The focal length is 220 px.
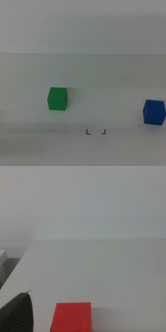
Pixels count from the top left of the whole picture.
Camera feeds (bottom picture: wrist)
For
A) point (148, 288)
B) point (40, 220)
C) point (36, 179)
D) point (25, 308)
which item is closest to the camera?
point (25, 308)

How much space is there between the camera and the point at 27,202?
2.014 ft

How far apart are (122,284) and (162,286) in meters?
0.08

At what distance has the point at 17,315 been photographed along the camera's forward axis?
10.0 centimetres

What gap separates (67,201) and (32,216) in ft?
0.35

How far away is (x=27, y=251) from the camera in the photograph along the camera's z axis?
0.61 m

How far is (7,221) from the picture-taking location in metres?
0.64

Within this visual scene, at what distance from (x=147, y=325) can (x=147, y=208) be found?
35.2cm

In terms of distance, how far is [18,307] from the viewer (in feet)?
0.33

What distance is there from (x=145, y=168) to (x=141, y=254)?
21.6cm

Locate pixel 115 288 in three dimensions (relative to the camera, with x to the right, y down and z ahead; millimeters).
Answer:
(63, 78, 440)

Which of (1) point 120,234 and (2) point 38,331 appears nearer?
(2) point 38,331

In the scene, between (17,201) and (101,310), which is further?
(17,201)

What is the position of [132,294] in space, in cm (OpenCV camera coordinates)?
(9.4, 8.6, 41.8)

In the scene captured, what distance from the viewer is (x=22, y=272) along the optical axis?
51.5 cm

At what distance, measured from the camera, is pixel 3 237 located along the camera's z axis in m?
0.67

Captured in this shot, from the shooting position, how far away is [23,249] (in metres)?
0.68
